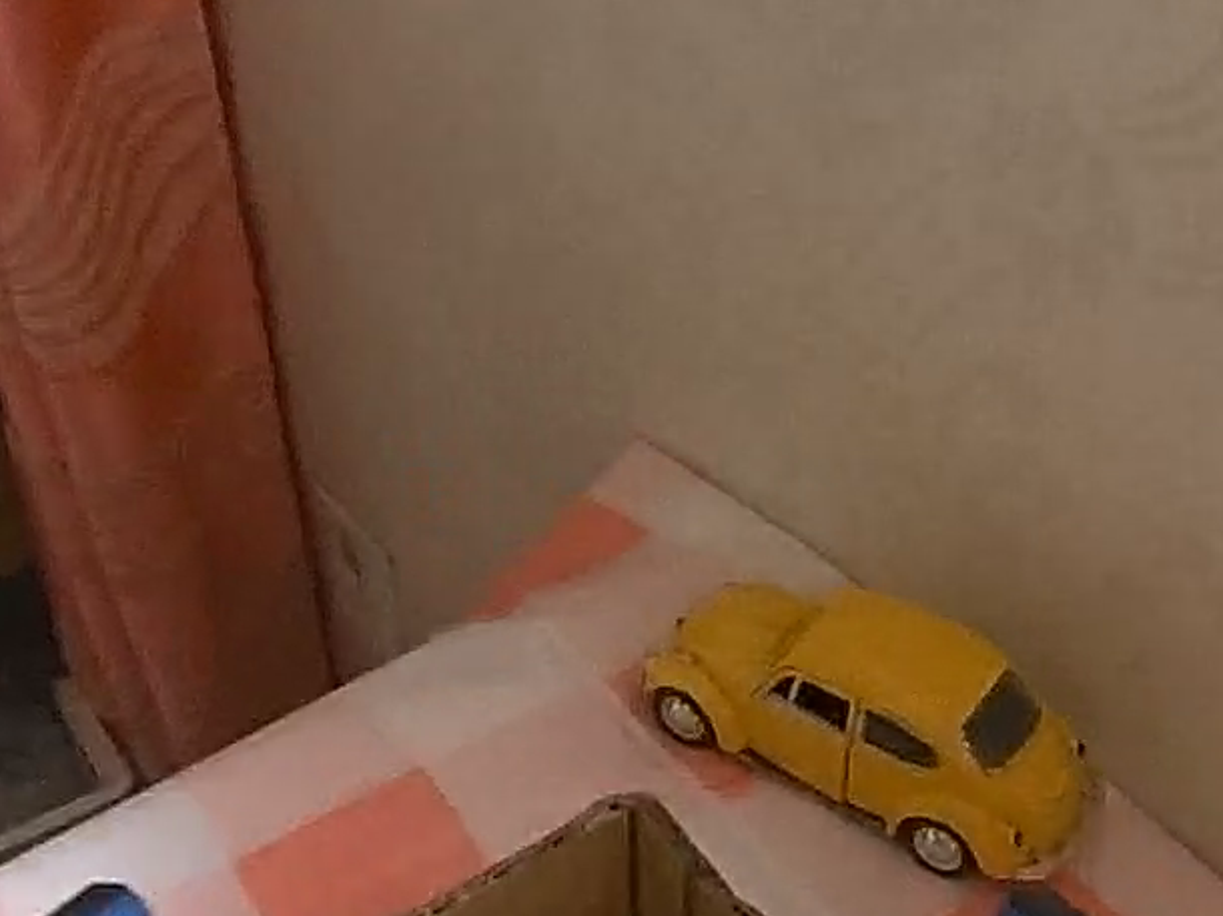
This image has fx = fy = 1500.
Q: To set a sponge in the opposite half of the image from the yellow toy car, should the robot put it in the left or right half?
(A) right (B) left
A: B
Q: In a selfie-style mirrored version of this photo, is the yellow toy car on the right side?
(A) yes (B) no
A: B
